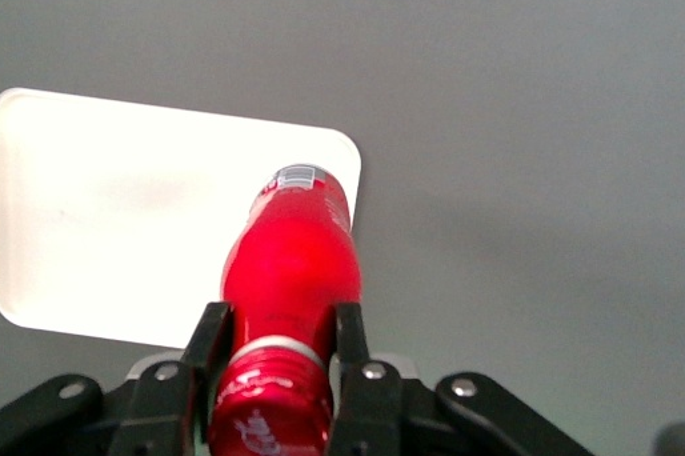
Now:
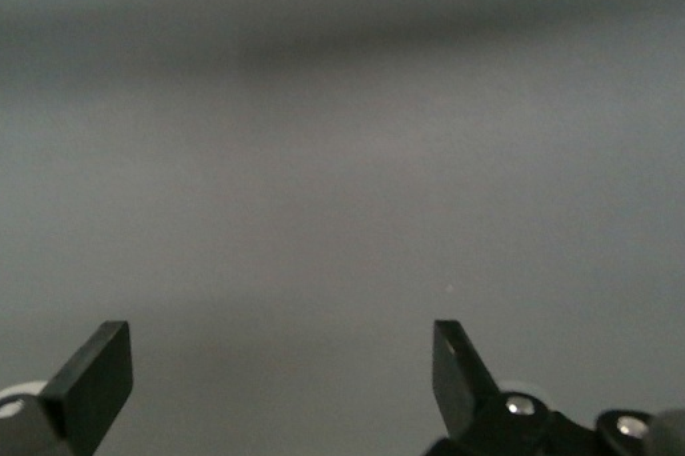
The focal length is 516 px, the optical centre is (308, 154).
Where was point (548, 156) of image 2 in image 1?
out of view
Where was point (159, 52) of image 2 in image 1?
out of view
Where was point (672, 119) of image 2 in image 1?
out of view
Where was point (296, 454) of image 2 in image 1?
[465, 143]
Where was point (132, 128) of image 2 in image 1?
out of view
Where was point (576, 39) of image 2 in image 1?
out of view
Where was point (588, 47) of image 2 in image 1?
out of view
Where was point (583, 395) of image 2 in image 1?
out of view
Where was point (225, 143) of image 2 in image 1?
out of view
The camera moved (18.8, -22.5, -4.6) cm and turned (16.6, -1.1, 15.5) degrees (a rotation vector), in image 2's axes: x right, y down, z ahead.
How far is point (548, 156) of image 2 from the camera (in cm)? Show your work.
Same point in image 1: out of view, so can't triangulate
Depth ≈ 53.4 cm
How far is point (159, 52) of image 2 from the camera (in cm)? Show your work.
Same point in image 1: out of view, so can't triangulate
Depth ≈ 54.7 cm
